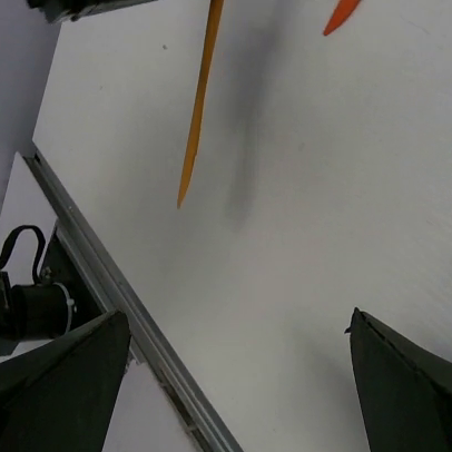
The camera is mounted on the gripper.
How far do the fingertips need to slide left or right to match up with the thin orange utensil at (340, 18) (m)? 0.056 meters right
How far forward of the tool tip is the thin orange utensil at (340, 18), along the tool axis (m)? roughly 0.210 meters
